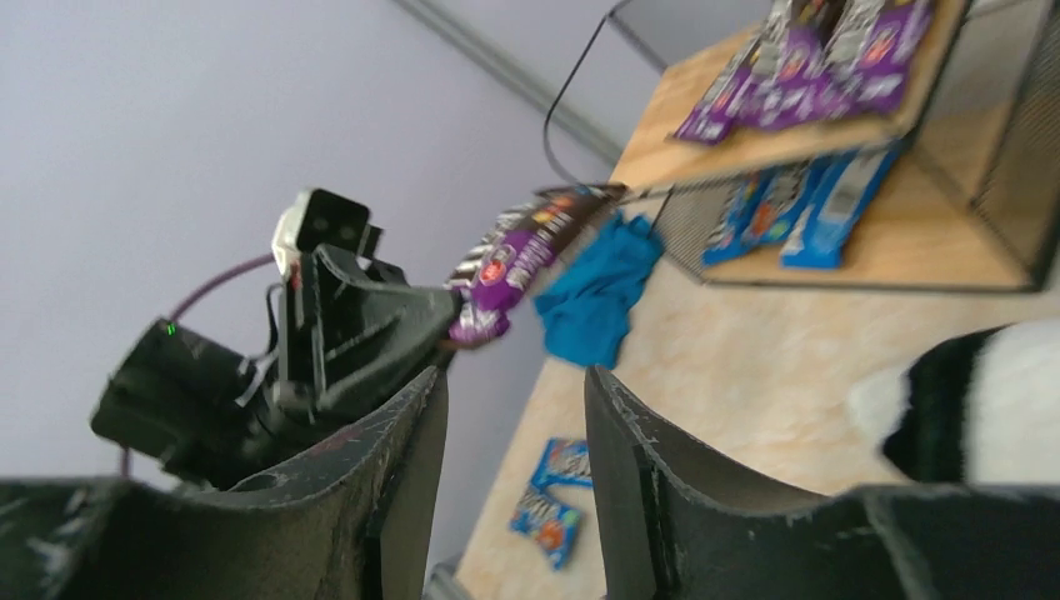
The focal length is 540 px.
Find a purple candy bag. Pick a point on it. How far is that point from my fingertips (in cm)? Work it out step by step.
Where the fingertips would meet: at (515, 378), depth ≈ 14.9 cm
Purple candy bag: at (543, 230), depth ≈ 22.7 cm
Ahead = object depth - fingertip depth = 22.7 - 14.9 = 7.8 cm
Right of the fingertips ≈ 0.9 cm
Down from the fingertips ≈ -5.1 cm
Distance = √(ahead² + right² + down²) = √(7.8² + 0.9² + (-5.1)²) = 9.4 cm
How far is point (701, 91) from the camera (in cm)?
46.3
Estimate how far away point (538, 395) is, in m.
0.786
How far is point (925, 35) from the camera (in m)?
0.282
